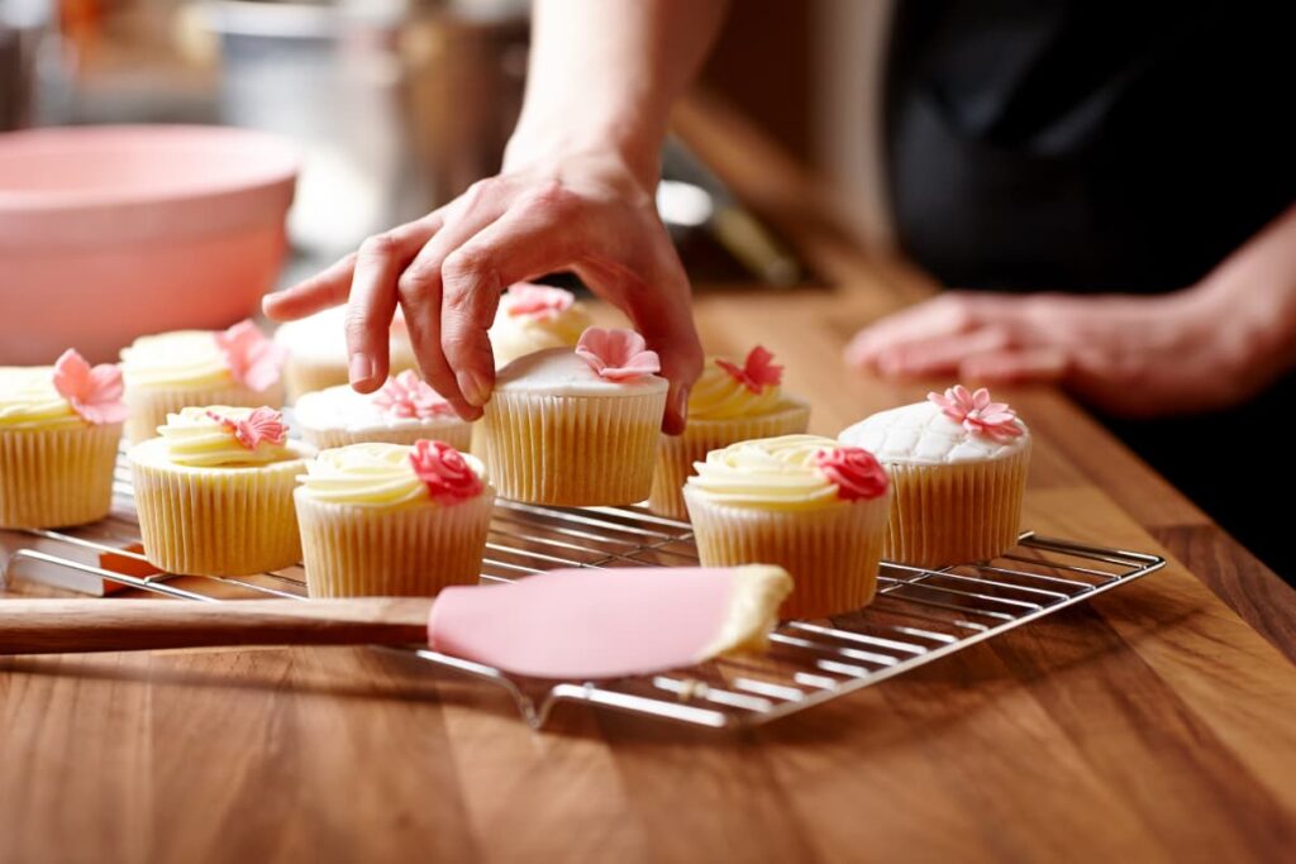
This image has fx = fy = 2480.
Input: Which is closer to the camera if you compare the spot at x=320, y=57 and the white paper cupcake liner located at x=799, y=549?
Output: The white paper cupcake liner located at x=799, y=549
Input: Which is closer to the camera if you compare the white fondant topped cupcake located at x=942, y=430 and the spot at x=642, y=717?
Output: The spot at x=642, y=717
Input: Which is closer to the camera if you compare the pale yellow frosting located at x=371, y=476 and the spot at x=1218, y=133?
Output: The pale yellow frosting located at x=371, y=476
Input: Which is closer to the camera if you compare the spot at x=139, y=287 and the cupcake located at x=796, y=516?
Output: The cupcake located at x=796, y=516
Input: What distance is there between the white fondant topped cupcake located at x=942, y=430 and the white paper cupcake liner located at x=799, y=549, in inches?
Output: Roughly 3.9 inches
